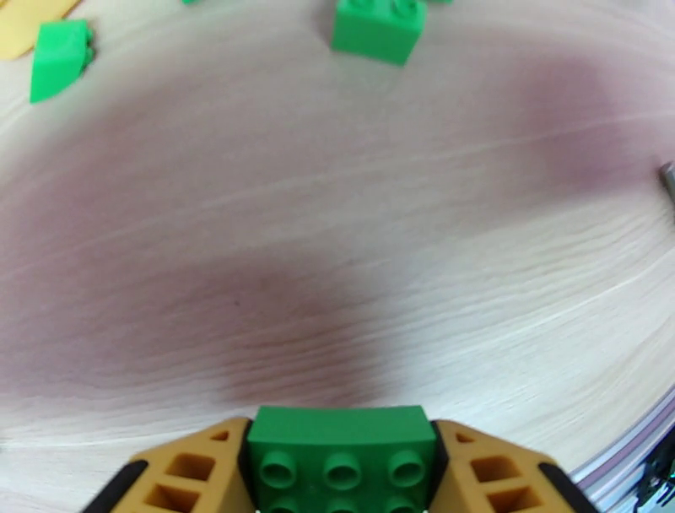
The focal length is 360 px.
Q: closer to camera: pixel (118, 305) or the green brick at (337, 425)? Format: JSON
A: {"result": "green brick at (337, 425)"}
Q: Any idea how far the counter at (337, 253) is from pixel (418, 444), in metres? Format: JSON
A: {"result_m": 0.073}
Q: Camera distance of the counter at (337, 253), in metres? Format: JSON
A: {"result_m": 0.130}
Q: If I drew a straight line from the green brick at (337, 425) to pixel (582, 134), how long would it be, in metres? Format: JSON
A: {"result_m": 0.174}
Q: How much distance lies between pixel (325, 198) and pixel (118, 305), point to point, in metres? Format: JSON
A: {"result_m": 0.094}
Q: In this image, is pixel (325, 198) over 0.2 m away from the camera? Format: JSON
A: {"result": false}
